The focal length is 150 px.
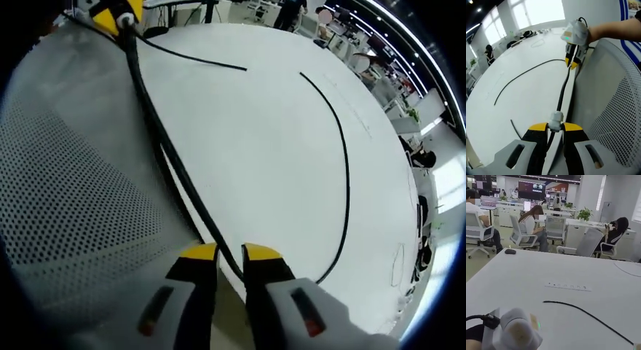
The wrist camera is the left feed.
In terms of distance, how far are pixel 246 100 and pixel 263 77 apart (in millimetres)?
104

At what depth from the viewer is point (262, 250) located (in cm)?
9.2

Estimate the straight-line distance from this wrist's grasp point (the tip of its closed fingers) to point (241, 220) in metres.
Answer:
0.064

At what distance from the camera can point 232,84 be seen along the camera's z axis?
266 mm

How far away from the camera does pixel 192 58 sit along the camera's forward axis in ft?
0.912

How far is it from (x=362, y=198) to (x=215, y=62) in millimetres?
456

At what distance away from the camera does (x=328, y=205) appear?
222 mm

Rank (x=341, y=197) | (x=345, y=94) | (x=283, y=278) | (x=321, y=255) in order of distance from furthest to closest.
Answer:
1. (x=345, y=94)
2. (x=341, y=197)
3. (x=321, y=255)
4. (x=283, y=278)

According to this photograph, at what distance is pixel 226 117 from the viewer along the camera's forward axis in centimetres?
23.4

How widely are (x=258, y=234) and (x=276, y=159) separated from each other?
11.4cm

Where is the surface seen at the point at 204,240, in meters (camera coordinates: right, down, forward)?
(-0.033, 0.077, 0.172)

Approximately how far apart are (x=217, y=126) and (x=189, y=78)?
137mm

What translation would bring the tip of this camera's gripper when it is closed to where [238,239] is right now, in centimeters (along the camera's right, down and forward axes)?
(0.3, 1.6, 5.5)

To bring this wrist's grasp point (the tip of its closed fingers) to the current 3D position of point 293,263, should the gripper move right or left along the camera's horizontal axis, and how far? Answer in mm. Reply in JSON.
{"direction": "right", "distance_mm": 83}

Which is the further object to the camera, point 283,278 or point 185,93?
point 185,93

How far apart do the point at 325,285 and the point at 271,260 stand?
0.214 meters

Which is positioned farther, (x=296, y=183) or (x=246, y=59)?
(x=246, y=59)

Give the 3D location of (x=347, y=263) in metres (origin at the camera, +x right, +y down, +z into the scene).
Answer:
(0.217, 0.162, 0.194)

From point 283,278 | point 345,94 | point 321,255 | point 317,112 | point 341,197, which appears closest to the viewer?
point 283,278

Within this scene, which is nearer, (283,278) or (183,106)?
(283,278)

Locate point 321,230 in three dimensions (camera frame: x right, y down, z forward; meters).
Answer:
(0.141, 0.086, 0.205)

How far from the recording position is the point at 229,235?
0.590 feet

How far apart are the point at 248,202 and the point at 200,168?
0.077 meters

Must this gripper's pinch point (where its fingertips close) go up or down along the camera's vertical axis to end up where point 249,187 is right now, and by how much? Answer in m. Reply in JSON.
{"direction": "up", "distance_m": 0.047}

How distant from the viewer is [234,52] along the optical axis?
318 millimetres

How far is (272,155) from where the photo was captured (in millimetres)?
228

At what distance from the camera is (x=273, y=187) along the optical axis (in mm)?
211
